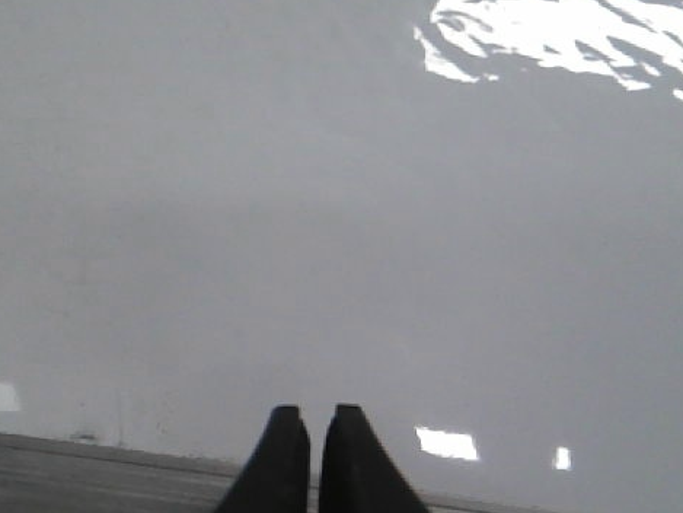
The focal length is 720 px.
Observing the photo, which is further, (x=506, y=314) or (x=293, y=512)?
(x=506, y=314)

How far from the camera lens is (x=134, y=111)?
16.5 cm

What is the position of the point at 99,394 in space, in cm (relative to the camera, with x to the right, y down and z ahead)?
(-5.4, 3.1, 15.9)

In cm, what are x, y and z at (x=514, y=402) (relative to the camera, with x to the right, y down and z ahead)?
(3.8, 3.2, 15.9)

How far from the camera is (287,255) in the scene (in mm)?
164

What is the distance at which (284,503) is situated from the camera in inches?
3.25

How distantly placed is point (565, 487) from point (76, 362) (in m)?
0.109

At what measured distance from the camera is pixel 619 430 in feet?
0.518

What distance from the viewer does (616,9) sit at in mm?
175

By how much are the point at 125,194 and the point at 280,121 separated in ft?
0.129

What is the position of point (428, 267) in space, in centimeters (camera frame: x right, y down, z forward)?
(2.0, 0.2, 16.4)

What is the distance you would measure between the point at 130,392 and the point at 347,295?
5.3cm

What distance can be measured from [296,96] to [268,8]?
0.023 meters

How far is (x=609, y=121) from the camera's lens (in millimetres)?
171

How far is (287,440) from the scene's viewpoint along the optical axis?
0.322ft

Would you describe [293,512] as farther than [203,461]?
No

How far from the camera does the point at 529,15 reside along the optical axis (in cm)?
17.4

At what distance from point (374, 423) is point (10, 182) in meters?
0.099

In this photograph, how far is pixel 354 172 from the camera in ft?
0.545
